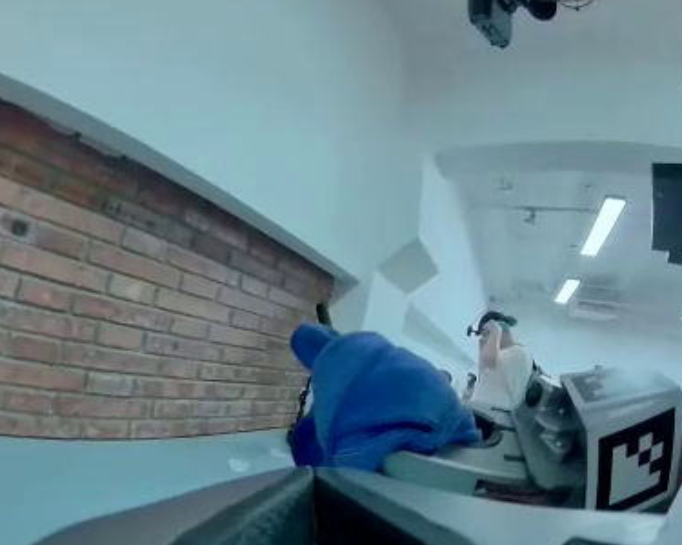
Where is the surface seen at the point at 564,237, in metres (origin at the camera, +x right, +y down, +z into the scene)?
(2.734, -0.539, 2.985)

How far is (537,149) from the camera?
3.535 ft

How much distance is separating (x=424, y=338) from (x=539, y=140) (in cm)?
172.3

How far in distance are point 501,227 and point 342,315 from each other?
2.987 m

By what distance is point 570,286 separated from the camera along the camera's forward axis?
3.899 metres

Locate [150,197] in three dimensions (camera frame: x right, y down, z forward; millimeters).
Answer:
(-455, -202, 588)

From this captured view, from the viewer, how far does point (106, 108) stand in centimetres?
39.5

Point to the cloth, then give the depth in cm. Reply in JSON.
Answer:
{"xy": [370, 398], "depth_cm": 14.0}

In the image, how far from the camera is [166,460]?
468mm

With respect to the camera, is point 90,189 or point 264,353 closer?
point 90,189

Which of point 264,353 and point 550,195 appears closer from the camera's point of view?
point 264,353

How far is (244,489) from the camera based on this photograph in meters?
0.070

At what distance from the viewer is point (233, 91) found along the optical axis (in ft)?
2.060

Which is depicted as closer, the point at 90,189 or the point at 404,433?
the point at 404,433

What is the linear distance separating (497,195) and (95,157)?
127.32 inches

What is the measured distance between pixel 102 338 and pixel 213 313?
30.5cm

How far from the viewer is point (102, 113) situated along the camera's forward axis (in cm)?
39.1

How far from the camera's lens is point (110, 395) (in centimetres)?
47.5
